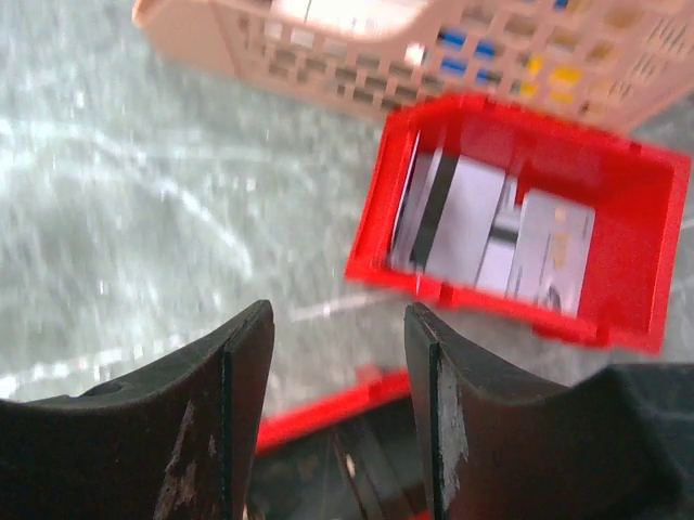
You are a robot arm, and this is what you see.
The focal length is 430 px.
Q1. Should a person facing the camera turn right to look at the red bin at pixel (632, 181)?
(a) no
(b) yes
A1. (a)

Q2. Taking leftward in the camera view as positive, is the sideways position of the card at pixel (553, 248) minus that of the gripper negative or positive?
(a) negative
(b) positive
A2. (a)

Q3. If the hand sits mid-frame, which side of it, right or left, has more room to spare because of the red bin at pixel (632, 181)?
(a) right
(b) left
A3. (b)

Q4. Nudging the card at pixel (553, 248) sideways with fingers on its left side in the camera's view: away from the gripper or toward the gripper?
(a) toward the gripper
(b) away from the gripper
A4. (b)

